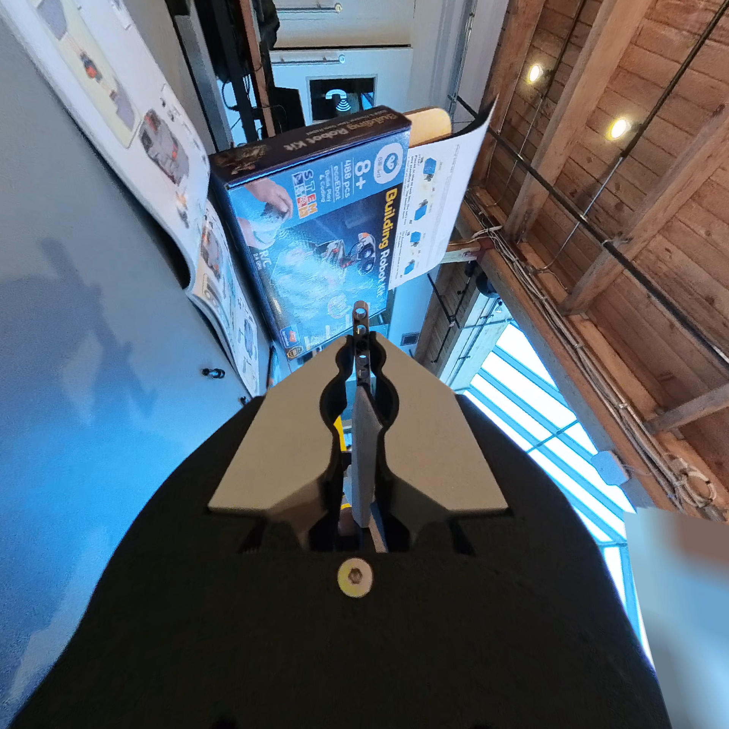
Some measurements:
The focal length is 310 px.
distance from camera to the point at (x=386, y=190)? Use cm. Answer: 39
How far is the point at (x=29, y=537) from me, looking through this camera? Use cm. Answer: 8
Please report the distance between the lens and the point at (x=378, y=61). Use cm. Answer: 347
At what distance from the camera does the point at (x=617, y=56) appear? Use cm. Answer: 237
